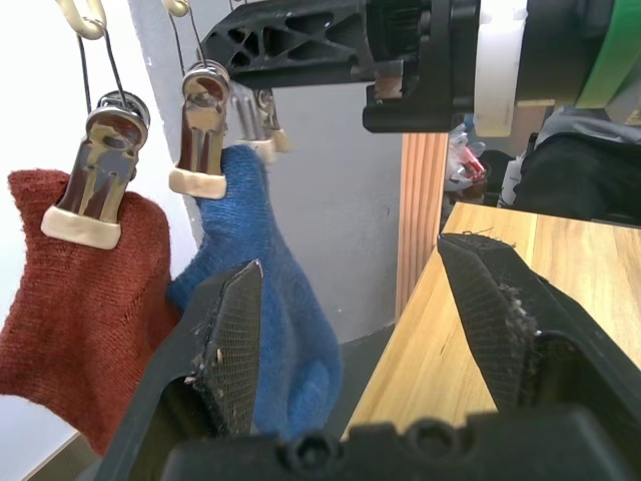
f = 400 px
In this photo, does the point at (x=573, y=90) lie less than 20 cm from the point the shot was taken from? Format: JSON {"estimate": true}
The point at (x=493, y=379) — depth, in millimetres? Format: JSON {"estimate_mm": 77}
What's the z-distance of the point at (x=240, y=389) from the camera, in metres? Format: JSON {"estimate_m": 0.081}
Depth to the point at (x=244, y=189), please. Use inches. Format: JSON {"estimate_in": 5.5}
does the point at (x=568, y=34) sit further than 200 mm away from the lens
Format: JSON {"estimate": false}
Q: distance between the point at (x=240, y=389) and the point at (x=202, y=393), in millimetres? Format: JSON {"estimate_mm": 17}
